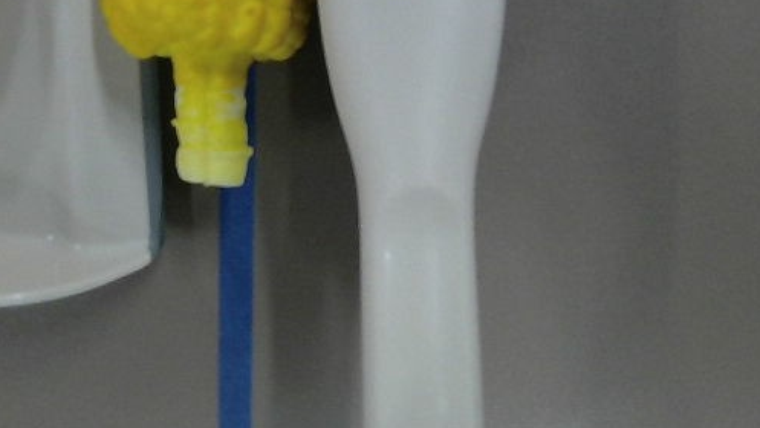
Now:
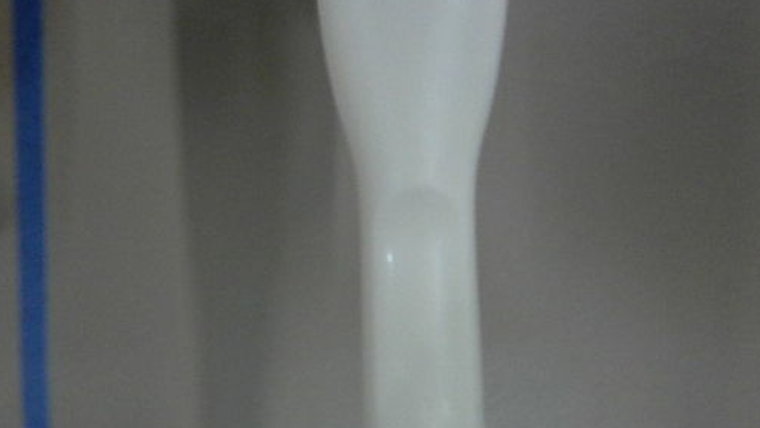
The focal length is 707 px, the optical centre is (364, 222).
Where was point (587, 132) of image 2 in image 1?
out of view
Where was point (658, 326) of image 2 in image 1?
out of view
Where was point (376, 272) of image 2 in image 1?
moved
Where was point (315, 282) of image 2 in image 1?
[582, 297]
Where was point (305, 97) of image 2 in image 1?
[579, 56]
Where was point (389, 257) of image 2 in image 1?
moved
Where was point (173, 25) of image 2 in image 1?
out of view
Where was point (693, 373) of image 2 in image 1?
out of view
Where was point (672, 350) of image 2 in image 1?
out of view
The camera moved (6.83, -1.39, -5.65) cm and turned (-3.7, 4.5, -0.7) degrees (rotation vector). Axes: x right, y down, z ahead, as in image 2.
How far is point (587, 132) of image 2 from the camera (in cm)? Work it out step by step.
Same point in image 1: out of view, so can't triangulate
Depth by eye ≈ 27.6 cm
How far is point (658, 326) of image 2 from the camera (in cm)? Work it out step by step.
Same point in image 1: out of view, so can't triangulate
Depth by eye ≈ 30.0 cm
